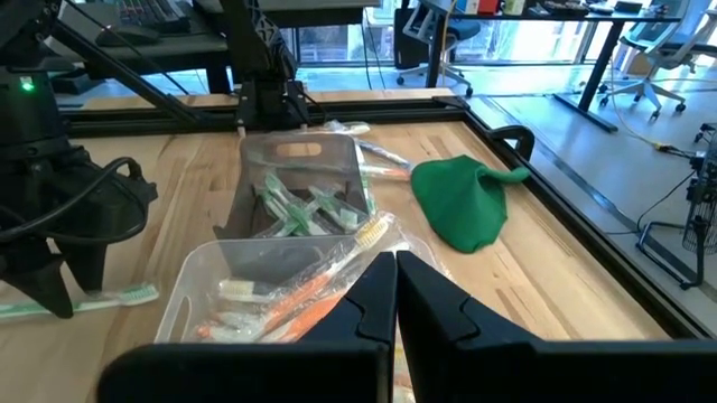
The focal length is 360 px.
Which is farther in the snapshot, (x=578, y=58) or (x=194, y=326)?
(x=578, y=58)

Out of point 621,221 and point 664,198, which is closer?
point 621,221

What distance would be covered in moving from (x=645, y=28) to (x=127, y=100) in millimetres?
3954

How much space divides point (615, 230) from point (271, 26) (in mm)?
2019

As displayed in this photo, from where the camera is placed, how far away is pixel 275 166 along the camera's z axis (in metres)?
0.489

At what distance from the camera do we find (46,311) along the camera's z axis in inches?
12.71

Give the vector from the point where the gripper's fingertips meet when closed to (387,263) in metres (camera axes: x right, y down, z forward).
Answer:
(-0.005, -0.002, -0.017)

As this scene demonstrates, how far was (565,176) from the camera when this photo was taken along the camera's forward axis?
7.594 feet

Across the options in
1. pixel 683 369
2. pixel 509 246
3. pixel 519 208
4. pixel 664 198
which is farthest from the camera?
pixel 664 198

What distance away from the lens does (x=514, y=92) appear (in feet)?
11.345

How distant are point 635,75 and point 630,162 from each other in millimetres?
1768

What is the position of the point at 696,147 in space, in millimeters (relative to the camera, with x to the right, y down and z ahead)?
(2533, -411, 2741)

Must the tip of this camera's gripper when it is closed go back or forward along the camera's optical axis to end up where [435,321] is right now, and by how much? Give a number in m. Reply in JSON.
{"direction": "back", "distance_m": 0.045}

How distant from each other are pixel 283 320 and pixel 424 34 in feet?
10.245

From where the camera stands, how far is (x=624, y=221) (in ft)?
6.396

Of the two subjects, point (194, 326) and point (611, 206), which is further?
point (611, 206)

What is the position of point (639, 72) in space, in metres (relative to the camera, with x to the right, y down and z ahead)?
(2.762, -1.299, 3.610)

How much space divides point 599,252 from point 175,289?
438 mm

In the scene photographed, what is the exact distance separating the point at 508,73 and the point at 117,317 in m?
4.147

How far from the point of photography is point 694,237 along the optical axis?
1495 mm

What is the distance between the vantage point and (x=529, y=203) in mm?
502

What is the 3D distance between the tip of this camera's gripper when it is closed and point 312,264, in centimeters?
20.0

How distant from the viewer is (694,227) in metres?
1.462

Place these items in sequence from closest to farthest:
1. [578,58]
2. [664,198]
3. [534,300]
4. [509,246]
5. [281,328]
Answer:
[281,328]
[534,300]
[509,246]
[664,198]
[578,58]

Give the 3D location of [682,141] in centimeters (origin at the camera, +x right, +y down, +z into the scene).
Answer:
(248.6, -46.4, 280.3)

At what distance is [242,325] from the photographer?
0.920ft

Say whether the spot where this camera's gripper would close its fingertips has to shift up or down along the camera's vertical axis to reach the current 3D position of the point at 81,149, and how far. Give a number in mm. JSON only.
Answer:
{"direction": "up", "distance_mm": 61}
